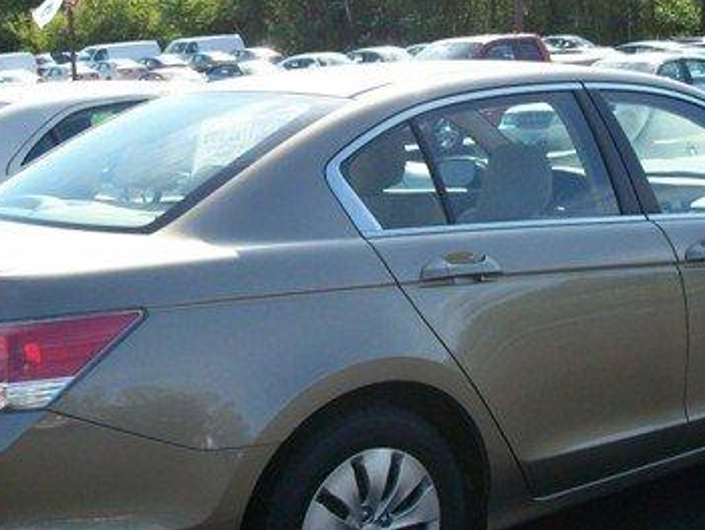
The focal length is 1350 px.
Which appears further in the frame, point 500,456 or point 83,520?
point 500,456

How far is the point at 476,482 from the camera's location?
395 cm

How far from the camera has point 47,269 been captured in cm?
333

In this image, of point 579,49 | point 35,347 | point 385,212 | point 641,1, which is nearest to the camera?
point 35,347

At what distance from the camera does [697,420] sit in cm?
446

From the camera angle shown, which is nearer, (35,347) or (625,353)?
(35,347)

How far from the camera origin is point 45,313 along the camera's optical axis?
3217 mm

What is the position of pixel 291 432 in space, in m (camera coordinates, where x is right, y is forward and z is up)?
(-0.16, 3.45, -0.43)

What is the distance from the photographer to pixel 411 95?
407cm

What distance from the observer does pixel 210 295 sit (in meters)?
3.39

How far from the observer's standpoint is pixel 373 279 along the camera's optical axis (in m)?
3.66

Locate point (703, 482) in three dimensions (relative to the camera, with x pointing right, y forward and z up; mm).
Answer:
(1343, 5154, -831)

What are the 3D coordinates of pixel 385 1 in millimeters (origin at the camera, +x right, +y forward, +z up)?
(1586, 64457, 12577)

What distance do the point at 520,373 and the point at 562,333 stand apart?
21 cm

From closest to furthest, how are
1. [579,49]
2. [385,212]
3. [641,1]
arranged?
1. [385,212]
2. [579,49]
3. [641,1]

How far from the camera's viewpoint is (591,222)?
4.24 metres

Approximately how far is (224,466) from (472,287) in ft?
3.07

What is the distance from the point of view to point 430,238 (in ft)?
12.6

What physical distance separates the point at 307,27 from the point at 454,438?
6279 cm

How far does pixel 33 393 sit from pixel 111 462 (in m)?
0.25

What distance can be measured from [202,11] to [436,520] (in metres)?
71.3

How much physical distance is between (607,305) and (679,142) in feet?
3.46
